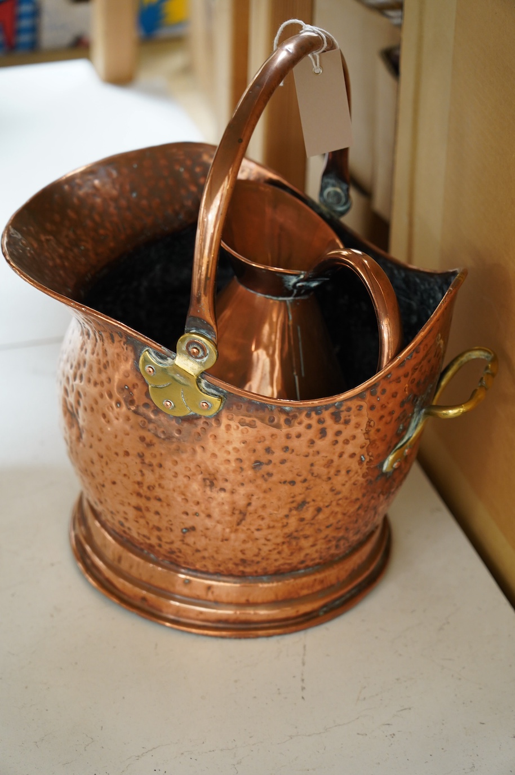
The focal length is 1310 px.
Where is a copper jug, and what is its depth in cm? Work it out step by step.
Position in the image: (287, 299)
Edge pixels: (268, 185), (305, 398)
Apparent span = √((305 - 268)² + (398 - 185)²) = 216 px
Real span ≈ 16.5 cm
Depth = focal length · real span / apparent span = 1310 · 16.5 / 216 = 100.1 cm
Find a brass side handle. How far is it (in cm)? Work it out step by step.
Position in the image: (443, 409)
Edge pixels: (382, 471), (492, 351)
Apparent span = √((492 - 382)² + (471 - 351)²) = 163 px
Real span ≈ 12.0 cm
Depth = focal length · real span / apparent span = 1310 · 12.0 / 163 = 96.4 cm
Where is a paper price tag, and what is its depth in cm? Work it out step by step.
Position in the image: (323, 103)
Edge pixels: (320, 54), (327, 152)
Apparent span = √((327 - 320)² + (152 - 54)²) = 98 px
Real span ≈ 7.3 cm
Depth = focal length · real span / apparent span = 1310 · 7.3 / 98 = 97.6 cm
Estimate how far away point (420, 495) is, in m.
1.18
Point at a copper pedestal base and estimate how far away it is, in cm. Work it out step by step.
Position in the image: (221, 590)
Edge pixels: (82, 570), (363, 595)
Apparent span = √((363 - 82)² + (595 - 570)²) = 282 px
Real span ≈ 22.2 cm
Depth = focal length · real span / apparent span = 1310 · 22.2 / 282 = 103.1 cm
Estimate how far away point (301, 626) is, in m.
1.03
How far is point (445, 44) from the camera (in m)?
1.05
